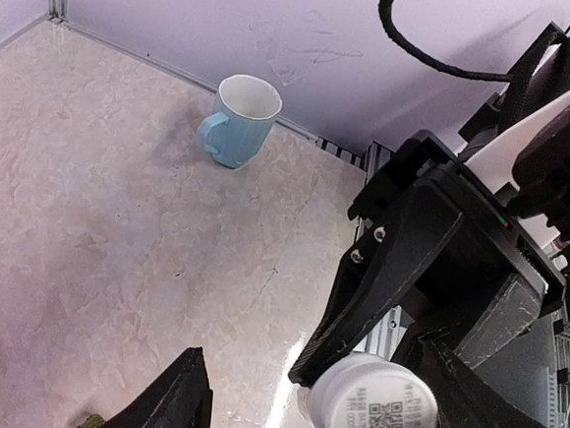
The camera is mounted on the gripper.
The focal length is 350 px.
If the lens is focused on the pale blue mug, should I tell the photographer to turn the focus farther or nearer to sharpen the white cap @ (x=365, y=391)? Nearer
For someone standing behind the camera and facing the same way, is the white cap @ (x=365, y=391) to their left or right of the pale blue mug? Right
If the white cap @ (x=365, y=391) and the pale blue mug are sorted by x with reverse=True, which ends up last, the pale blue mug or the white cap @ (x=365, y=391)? The pale blue mug
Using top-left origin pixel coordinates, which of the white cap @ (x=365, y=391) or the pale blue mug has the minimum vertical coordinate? The pale blue mug
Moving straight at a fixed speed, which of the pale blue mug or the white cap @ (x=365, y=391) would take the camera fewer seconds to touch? The white cap
